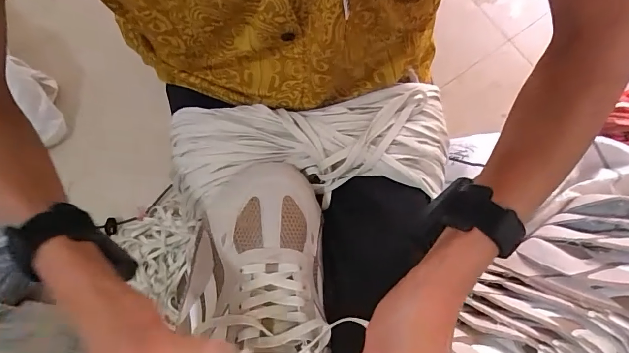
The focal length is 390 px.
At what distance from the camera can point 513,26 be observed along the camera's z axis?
0.813m

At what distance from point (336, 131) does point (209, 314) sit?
0.674ft

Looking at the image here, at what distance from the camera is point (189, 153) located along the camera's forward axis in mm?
394

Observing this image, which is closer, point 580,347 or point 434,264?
point 434,264

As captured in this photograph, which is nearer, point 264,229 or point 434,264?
point 434,264

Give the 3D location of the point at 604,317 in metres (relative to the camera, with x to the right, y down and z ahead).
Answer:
(0.371, 0.180, 0.497)

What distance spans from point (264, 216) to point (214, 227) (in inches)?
2.03

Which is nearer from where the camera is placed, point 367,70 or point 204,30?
point 204,30

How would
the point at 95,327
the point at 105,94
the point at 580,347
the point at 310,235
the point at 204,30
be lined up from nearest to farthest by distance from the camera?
1. the point at 95,327
2. the point at 204,30
3. the point at 310,235
4. the point at 580,347
5. the point at 105,94

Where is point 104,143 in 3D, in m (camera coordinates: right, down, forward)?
(-0.456, -0.072, 0.842)

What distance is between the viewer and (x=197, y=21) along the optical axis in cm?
31.3

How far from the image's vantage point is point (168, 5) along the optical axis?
0.958 ft

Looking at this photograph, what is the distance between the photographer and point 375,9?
0.303 m

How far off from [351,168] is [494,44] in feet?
2.128

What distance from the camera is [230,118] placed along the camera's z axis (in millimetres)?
385

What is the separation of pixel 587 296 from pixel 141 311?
54.5 cm

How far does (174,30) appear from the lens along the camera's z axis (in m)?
0.322

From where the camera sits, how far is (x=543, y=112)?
10.06 inches

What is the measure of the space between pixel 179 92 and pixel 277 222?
0.683 feet

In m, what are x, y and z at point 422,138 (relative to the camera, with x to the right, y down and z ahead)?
(0.108, -0.038, 0.390)

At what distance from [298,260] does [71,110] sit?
0.706 meters

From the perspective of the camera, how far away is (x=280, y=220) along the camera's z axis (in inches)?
13.75

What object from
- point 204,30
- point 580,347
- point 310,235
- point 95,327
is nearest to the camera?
point 95,327
